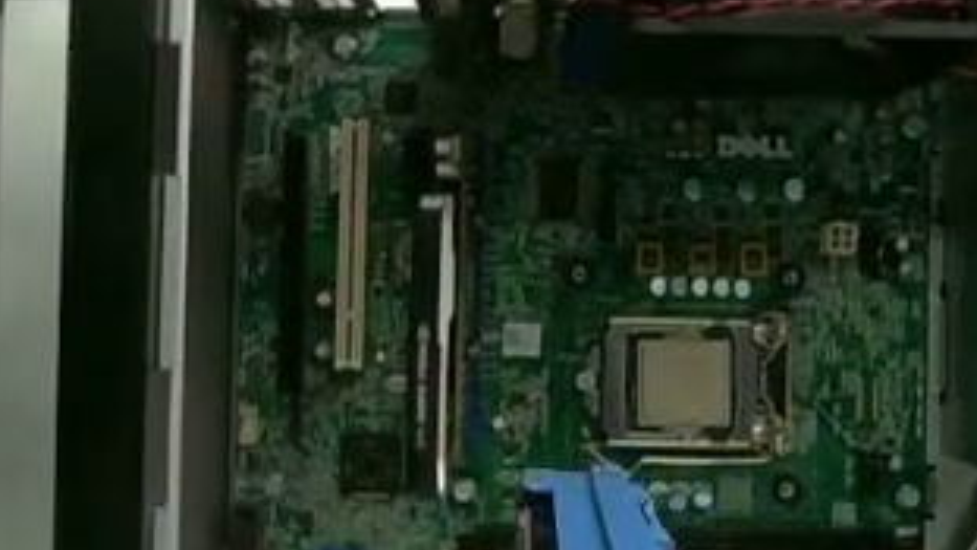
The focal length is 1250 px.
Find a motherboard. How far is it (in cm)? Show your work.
Location: (516, 275)
Endpoints: (241, 360), (932, 377)
Apparent span = sqrt((932 - 241)^2 + (377 - 360)^2) = 691 px
True span: about 24.3 cm
Depth = focal length * true span / apparent span = 1250 * 24.3 / 691 = 44.0 cm
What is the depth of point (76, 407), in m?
0.280
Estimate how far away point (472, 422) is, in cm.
43.7
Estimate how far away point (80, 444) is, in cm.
28.0
